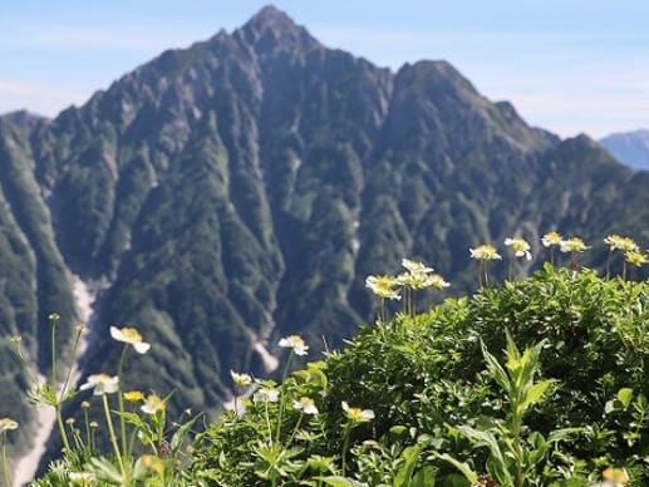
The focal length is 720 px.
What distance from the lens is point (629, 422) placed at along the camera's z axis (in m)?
6.19

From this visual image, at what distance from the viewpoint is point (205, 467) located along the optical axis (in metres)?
6.90

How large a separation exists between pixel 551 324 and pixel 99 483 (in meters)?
4.57

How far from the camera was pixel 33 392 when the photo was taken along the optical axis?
19.1 ft

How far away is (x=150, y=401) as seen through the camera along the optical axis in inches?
206

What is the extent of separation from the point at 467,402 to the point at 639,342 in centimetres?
189

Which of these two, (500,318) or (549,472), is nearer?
(549,472)

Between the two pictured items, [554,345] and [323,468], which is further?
[554,345]

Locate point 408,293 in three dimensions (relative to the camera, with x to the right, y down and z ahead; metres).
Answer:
(0.92, 0.54, 7.80)

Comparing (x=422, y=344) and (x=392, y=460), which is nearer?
(x=392, y=460)

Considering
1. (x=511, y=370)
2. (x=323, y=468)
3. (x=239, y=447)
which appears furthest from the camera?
(x=239, y=447)

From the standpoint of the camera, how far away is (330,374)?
7636mm

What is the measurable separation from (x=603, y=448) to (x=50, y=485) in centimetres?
456

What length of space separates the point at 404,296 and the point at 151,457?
441 cm

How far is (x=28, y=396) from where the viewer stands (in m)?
5.65

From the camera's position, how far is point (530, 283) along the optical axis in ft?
25.6

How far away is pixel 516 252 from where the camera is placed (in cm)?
827

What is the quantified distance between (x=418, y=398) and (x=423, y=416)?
40 centimetres

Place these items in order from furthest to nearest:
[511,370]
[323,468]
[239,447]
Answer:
[239,447]
[323,468]
[511,370]

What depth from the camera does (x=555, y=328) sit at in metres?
7.34

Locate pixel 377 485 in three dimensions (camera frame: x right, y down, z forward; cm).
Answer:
(38, 175, 516)

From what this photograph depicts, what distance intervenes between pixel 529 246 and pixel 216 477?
14.1ft

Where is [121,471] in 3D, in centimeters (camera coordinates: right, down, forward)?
(-130, 146, 464)
